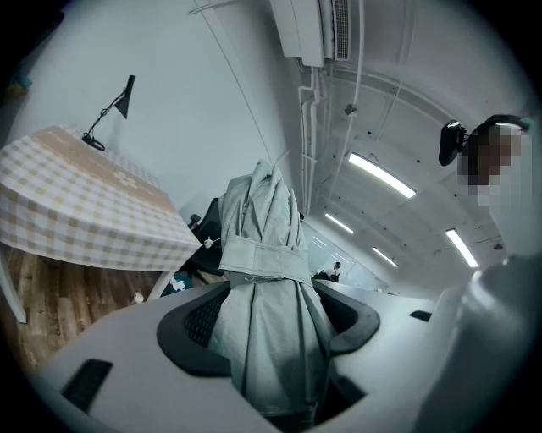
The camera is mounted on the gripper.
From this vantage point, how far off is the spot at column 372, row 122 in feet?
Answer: 5.3 ft.
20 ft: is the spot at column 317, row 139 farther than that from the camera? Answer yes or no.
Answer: No.
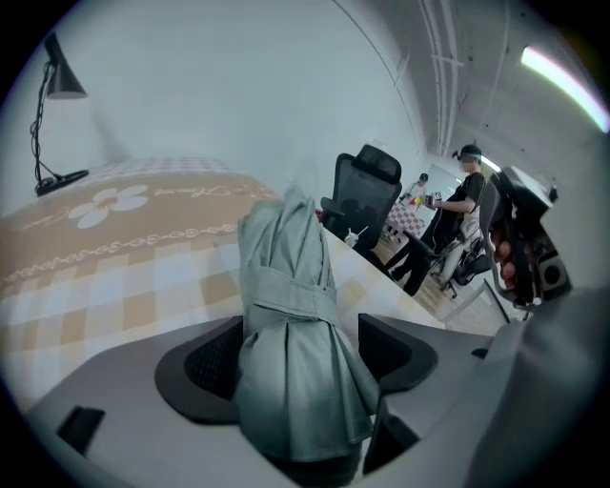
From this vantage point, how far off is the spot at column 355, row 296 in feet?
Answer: 0.5 ft.
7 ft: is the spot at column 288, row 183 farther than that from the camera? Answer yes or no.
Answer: No.
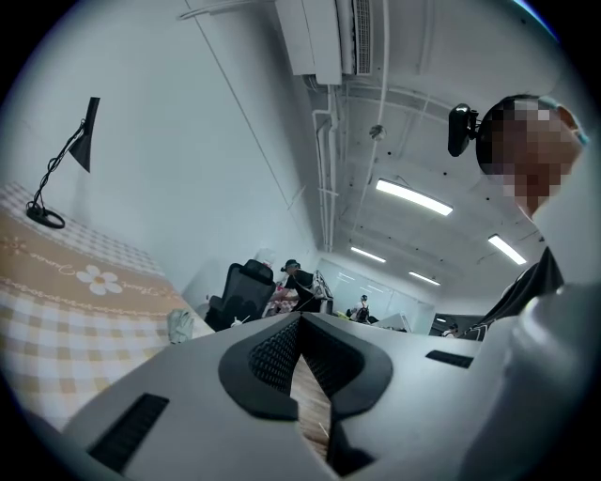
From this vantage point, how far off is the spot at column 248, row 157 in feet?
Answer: 4.2 ft.
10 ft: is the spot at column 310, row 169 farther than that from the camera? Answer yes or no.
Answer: No.
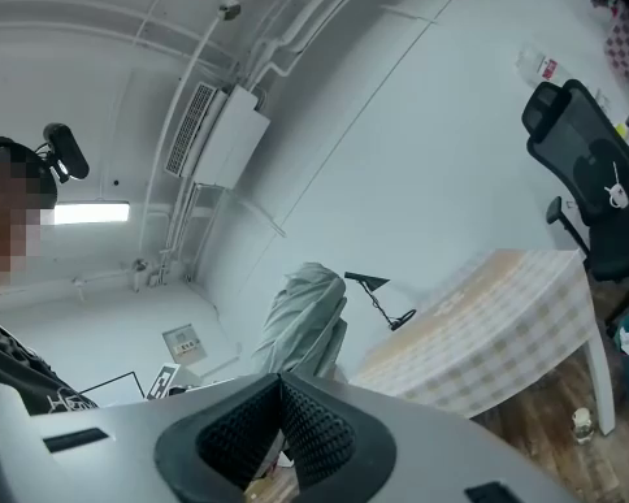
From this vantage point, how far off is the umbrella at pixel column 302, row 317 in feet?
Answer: 0.6 ft.
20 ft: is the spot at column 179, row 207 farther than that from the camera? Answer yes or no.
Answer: No.
